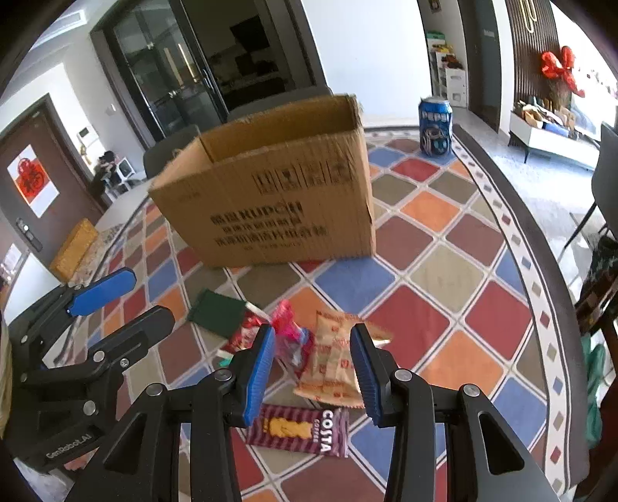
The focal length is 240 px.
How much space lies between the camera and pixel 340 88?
3.492 feet

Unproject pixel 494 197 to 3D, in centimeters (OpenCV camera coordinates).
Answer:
(27.8, -10.5, 27.4)

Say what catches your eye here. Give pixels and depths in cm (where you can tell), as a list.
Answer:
- purple Costa biscuit packet [301, 427]: 16.7 cm
- dark green packet [218, 313]: 26.3 cm
- open cardboard box [270, 201]: 21.0 cm
- blue Pepsi can [435, 126]: 31.5 cm
- yellow box [73, 249]
- tan cracker packet [333, 359]: 16.6 cm

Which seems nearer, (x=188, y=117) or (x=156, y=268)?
(x=156, y=268)

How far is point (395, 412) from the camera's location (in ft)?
0.209

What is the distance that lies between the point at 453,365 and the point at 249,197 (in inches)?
9.48

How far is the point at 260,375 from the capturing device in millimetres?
85

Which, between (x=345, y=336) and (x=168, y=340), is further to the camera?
(x=168, y=340)

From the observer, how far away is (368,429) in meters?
0.160

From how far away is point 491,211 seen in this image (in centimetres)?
26.0

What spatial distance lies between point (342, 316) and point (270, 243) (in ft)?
0.390

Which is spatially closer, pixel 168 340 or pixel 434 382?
pixel 434 382

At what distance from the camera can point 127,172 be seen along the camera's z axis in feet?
5.120

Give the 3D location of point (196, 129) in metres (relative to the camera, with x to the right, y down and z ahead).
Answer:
(-0.470, -0.550, 0.764)

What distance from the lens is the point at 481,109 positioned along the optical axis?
2.003 meters

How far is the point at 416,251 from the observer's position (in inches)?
10.09

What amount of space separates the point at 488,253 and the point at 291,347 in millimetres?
243

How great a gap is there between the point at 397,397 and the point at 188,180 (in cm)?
23.0
